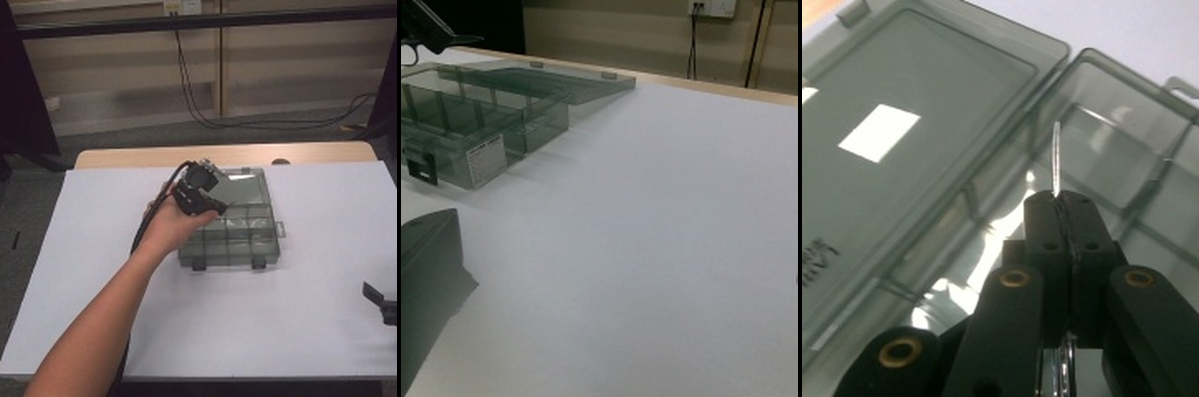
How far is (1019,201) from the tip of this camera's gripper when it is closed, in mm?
80

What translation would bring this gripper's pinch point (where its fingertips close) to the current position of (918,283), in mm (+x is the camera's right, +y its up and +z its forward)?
(-56, -33, 62)

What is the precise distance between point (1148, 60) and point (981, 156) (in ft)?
0.442

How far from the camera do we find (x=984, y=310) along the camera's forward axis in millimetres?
62

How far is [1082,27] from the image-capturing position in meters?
0.238

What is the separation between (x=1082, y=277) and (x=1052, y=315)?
0.034ft

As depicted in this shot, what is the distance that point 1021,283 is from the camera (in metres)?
0.070

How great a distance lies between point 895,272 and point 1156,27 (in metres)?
0.230

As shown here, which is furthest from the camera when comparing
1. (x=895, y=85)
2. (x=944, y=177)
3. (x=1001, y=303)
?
(x=895, y=85)

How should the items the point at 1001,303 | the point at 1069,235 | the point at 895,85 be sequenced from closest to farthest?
the point at 1001,303 < the point at 1069,235 < the point at 895,85

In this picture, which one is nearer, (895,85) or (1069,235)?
(1069,235)

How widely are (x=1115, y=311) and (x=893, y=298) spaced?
131 mm

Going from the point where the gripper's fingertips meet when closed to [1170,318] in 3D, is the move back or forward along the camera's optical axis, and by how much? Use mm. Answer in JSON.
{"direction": "back", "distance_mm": 55}

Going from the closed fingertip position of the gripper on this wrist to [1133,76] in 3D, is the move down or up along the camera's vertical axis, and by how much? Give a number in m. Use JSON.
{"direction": "up", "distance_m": 0.069}

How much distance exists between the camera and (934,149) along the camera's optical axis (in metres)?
0.202

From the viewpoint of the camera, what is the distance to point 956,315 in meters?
0.170

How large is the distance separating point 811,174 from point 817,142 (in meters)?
0.019

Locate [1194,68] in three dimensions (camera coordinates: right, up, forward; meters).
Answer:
(0.128, 0.086, 0.228)

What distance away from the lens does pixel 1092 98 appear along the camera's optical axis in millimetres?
209

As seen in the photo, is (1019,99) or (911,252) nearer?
(911,252)

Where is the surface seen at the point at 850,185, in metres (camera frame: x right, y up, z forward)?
(-0.078, 0.007, 0.194)

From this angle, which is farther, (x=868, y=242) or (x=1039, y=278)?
(x=868, y=242)

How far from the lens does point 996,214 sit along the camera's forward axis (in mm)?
188

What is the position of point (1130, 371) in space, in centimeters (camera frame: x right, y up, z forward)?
(2.3, -3.1, 6.3)

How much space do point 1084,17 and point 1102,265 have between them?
218 millimetres

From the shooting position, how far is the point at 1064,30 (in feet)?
0.779

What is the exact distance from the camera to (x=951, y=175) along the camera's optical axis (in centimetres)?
19.6
